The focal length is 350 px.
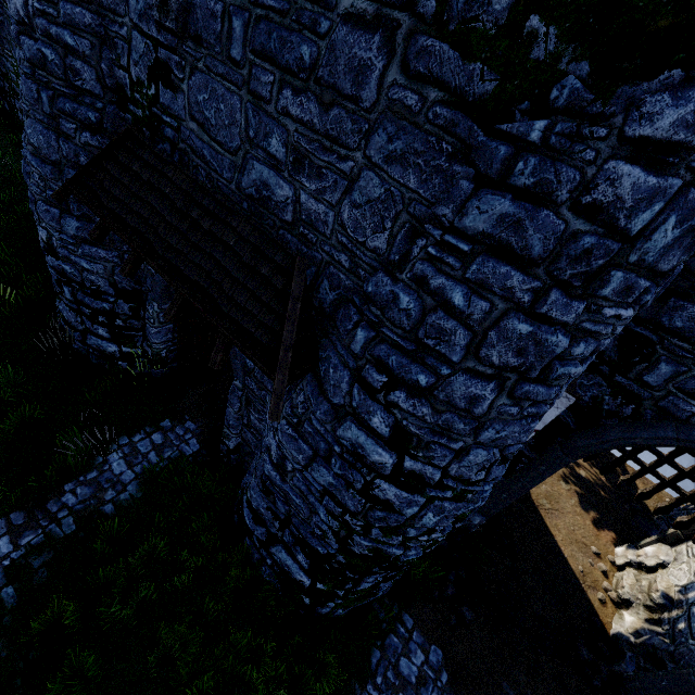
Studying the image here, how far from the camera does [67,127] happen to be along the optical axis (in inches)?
256

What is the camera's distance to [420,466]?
4.48 meters

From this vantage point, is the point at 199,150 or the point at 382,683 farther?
the point at 382,683

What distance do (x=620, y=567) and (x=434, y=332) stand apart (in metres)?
12.6

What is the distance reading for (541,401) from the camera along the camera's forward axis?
13.1 ft

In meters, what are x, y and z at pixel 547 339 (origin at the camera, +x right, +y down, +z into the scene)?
(1.92, -0.08, 3.34)

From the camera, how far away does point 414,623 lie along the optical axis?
777cm

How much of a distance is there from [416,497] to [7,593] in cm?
732

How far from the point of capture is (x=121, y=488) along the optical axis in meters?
7.80

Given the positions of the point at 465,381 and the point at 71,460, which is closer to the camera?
the point at 465,381

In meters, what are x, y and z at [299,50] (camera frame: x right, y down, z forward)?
(-0.53, -3.25, 3.80)

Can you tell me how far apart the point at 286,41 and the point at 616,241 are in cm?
396

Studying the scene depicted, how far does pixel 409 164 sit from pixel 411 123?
0.36 meters

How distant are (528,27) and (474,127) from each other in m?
0.70

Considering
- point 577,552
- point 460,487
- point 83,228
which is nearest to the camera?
point 460,487

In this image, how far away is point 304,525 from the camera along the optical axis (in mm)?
6223

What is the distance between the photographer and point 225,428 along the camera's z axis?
827 cm

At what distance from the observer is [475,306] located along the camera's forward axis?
3.46 m

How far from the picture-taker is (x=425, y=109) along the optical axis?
3.27 m

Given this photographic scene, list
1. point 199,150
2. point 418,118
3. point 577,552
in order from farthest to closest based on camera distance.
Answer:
point 577,552
point 199,150
point 418,118

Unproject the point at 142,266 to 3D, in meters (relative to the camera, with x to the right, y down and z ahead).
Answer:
(-4.79, -1.89, 8.12)

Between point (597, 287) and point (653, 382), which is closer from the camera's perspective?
point (597, 287)

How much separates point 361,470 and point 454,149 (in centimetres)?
401
